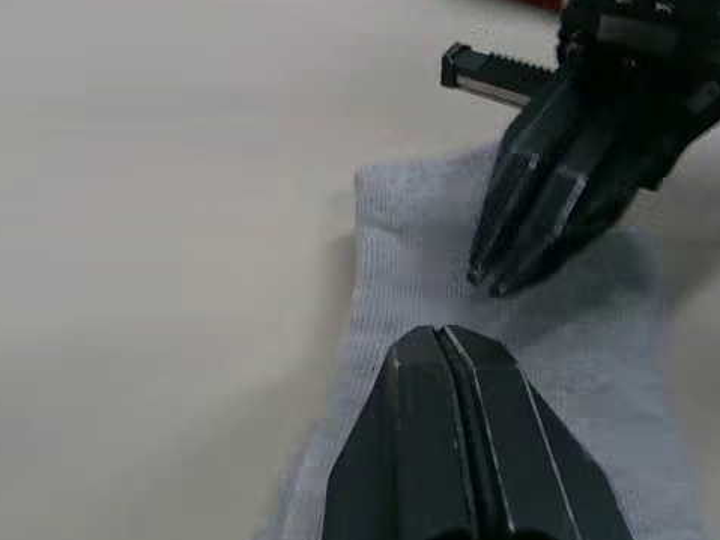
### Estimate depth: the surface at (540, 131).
136 mm

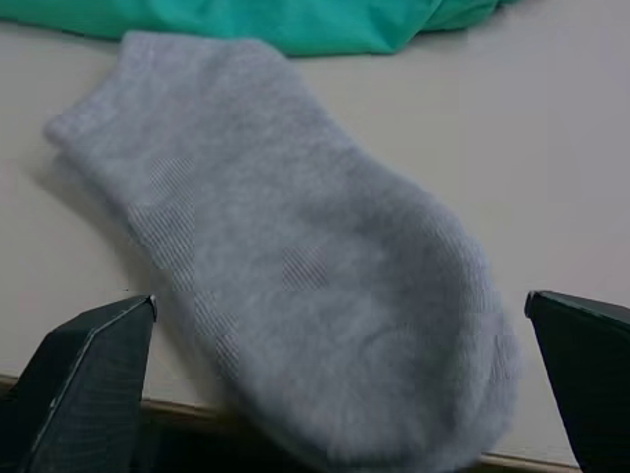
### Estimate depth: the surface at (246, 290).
151 mm

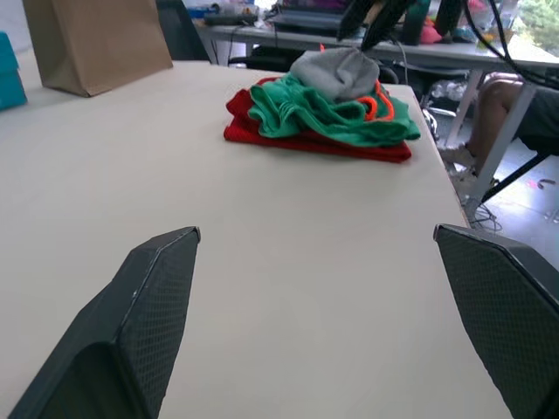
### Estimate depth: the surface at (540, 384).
61 mm

